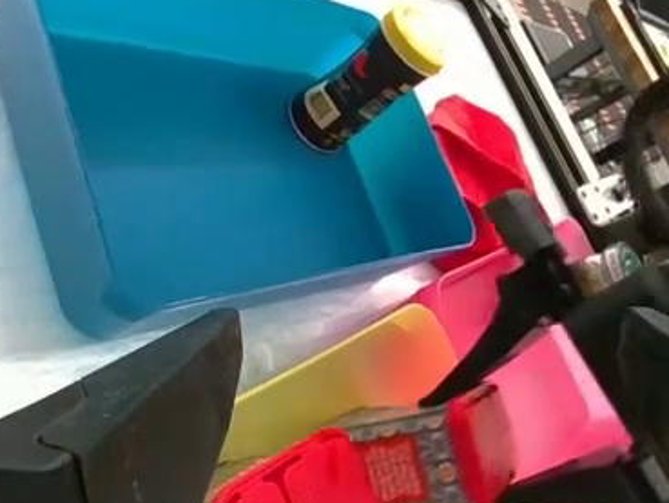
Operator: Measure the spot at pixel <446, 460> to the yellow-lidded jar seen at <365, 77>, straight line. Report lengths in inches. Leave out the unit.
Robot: 9.4
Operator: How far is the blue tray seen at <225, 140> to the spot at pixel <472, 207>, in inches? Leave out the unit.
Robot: 8.1
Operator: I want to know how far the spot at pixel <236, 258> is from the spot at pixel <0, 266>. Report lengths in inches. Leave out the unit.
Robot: 4.6
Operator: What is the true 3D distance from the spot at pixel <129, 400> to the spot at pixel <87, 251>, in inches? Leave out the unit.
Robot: 6.7
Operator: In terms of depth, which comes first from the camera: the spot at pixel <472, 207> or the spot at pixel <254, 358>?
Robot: spot at pixel <254, 358>
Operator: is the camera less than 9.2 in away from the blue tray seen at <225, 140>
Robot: No
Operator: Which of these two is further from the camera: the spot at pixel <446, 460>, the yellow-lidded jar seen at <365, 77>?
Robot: yellow-lidded jar seen at <365, 77>
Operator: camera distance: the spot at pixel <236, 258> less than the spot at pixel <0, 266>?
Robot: No
